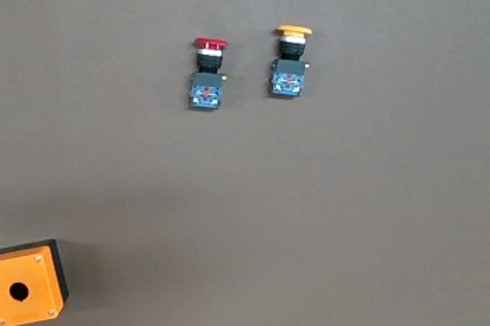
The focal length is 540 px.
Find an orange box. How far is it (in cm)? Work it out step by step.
Position in the image: (24, 281)
Edges: (16, 247), (34, 321)
Span in pixels = √((34 − 16)² + (321 − 247)²) = 76 px
True span ≈ 8.7 cm
Depth = focal length × true span ÷ span in pixels = 540 × 8.7 ÷ 76 = 61.8 cm
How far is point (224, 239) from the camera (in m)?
0.66
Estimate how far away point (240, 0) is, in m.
0.62
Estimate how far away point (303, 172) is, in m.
0.65
